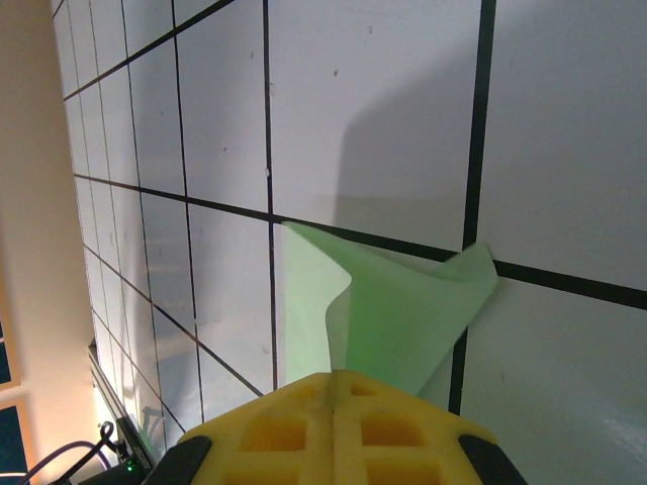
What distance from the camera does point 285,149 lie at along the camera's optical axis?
16.9cm

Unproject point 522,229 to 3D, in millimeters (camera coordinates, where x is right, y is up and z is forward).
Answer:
(49, 4, 98)

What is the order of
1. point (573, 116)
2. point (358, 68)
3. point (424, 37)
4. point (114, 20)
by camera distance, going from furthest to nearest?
point (114, 20), point (358, 68), point (424, 37), point (573, 116)

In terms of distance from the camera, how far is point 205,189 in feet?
0.769

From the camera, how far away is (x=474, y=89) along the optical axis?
10.2 centimetres

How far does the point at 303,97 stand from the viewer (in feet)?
0.507

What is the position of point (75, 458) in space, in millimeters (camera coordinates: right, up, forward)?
(-445, -380, 710)

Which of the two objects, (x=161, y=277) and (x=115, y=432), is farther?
(x=115, y=432)

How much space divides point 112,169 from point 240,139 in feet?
0.850

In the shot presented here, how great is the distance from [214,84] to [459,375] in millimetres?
181

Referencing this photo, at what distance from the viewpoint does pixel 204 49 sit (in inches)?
8.32

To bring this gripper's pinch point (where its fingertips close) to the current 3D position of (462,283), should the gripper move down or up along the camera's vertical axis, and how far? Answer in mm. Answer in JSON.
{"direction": "up", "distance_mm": 24}

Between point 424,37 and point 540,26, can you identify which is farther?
point 424,37

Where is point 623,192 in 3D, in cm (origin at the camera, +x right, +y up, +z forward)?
(6.2, 1.1, 8.2)

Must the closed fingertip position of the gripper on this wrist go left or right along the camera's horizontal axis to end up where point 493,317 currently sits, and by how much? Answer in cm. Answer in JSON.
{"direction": "right", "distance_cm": 4.4}

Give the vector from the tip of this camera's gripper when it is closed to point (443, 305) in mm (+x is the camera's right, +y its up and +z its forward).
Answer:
(33, 17, 24)

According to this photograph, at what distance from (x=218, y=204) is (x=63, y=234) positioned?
0.535 metres

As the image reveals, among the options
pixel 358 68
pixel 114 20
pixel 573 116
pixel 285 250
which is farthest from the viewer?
pixel 114 20

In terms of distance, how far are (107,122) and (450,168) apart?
0.379 metres

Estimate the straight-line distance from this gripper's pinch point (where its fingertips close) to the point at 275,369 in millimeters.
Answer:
116

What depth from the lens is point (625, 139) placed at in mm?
80

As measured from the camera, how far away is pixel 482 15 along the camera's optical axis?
9.8cm

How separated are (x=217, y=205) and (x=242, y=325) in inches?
2.72

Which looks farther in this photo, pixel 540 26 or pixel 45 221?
pixel 45 221

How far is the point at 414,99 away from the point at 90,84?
422mm

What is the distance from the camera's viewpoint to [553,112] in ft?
0.293

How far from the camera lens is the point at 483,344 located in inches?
4.37
